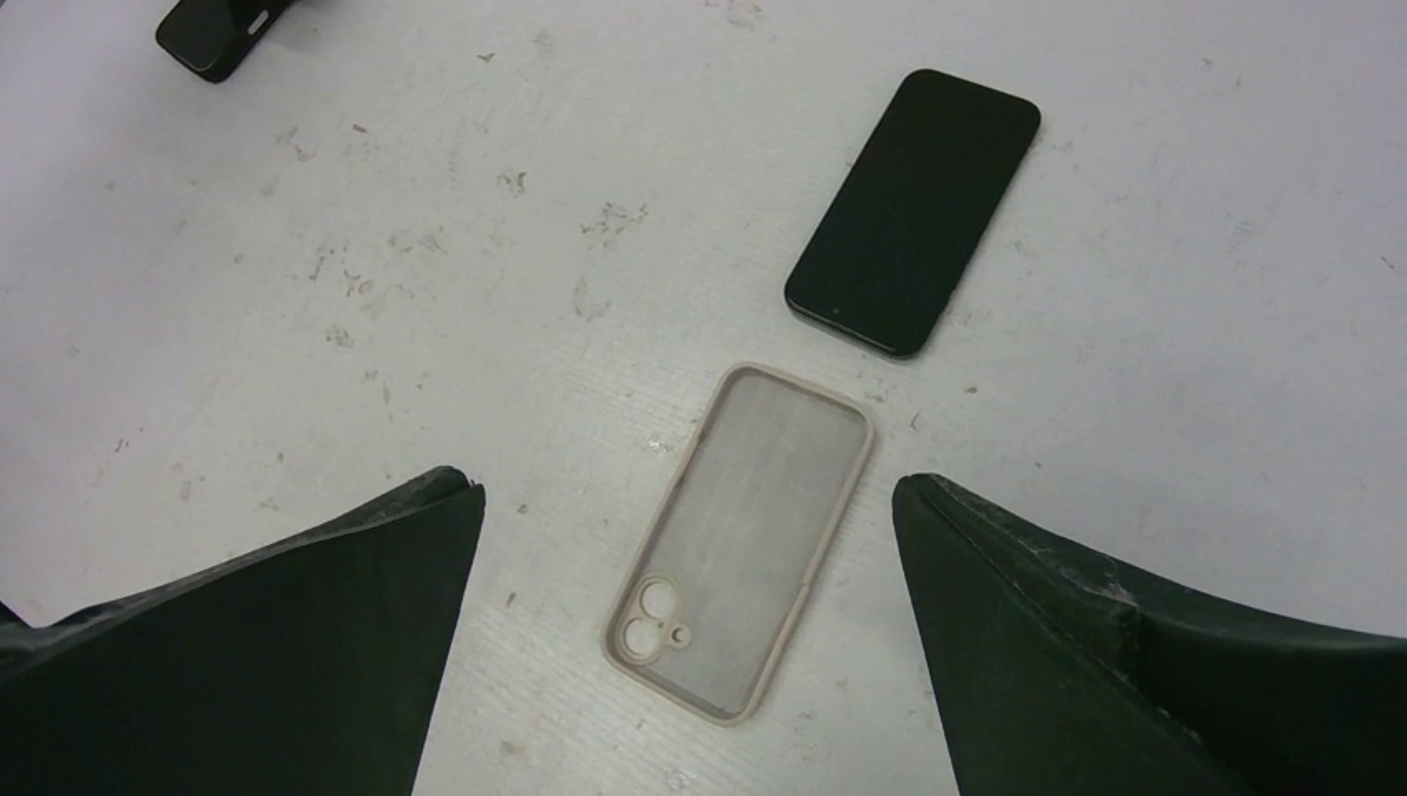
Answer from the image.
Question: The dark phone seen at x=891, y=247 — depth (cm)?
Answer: about 34.2 cm

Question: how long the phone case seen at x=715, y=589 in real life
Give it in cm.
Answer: about 15.4 cm

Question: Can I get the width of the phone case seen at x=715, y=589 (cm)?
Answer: about 7.7 cm

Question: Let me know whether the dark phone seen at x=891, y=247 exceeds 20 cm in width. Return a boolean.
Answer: false

